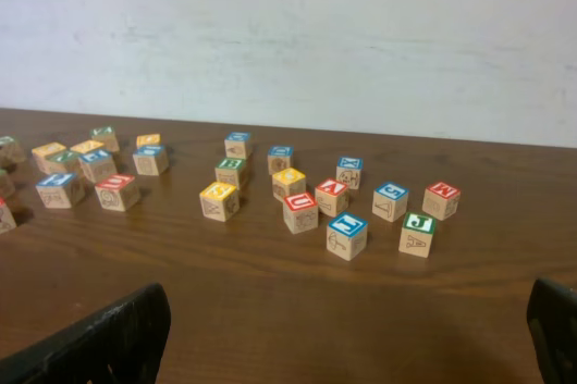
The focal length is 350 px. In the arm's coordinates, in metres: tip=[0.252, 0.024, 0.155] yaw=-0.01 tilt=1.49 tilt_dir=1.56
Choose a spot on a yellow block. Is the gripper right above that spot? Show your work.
Yellow block: pixel (219, 189)
Spot straight below the gripper: below the picture
Gap right in the picture ≈ -0.136 m
Gap up in the picture ≈ 0.273 m
Picture right, in the arm's axes = (cos(yaw), sin(yaw)) = (cos(-0.01), sin(-0.01)) = (1.000, -0.010)
Picture up, in the arm's axes = (-sin(yaw), cos(yaw)) = (0.010, 1.000)
Move = gap right * picture right + gap up * picture up = -0.136 * (1.000, -0.010) + 0.273 * (0.010, 1.000) = (-0.133, 0.274) m
Target = tip + move = (0.252, 0.024) + (-0.133, 0.274) = (0.119, 0.298) m
Distance to move = sqrt((-0.133)^2 + 0.274^2) = 0.305 m
Lined up (within 0.02 m)? 0.305 >= 0.02, so no
